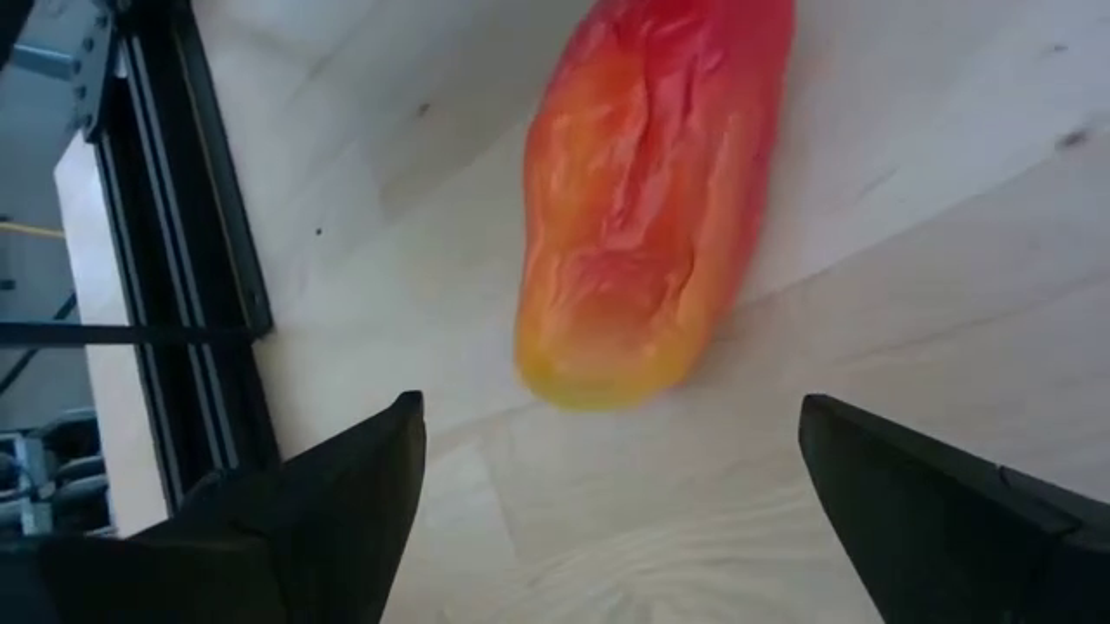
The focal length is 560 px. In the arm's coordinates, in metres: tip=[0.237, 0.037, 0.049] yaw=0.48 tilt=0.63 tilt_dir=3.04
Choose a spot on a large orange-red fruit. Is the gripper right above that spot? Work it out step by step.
Large orange-red fruit: at (656, 120)
Where the gripper would land: (710, 378)
Gap right in the picture ≈ 0.002 m
Gap up in the picture ≈ 0.062 m
Picture right, in the arm's axes = (cos(yaw), sin(yaw)) = (cos(0.48), sin(0.48)) = (0.887, 0.462)
Picture up, in the arm's axes = (-sin(yaw), cos(yaw)) = (-0.462, 0.887)
Move = gap right × picture right + gap up × picture up = 0.002 × (0.887, 0.462) + 0.062 × (-0.462, 0.887) = (-0.027, 0.056) m
Target = tip + move = (0.237, 0.037) + (-0.027, 0.056) = (0.210, 0.093) m
Length of the move = √((-0.027)² + 0.056²) = 0.062 m
Lined up (within 0.02 m)? 0.062 ≥ 0.02, so no
